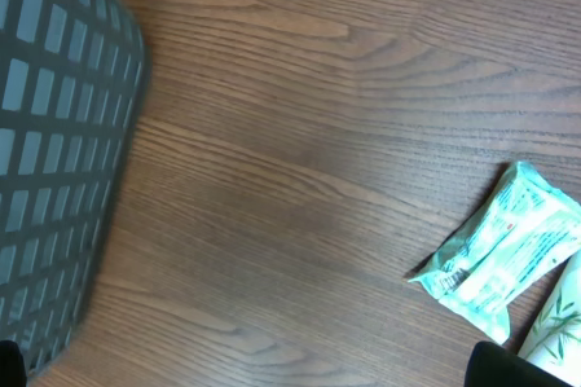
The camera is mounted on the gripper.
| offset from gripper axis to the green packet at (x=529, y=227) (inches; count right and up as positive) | [8.5, -2.7] |
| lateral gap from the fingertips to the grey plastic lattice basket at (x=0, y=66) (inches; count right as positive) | -4.4 |
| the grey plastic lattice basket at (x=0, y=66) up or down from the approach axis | up |
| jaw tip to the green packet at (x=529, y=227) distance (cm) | 30.2 |
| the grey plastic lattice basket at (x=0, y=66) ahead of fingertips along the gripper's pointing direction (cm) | 14.0 |
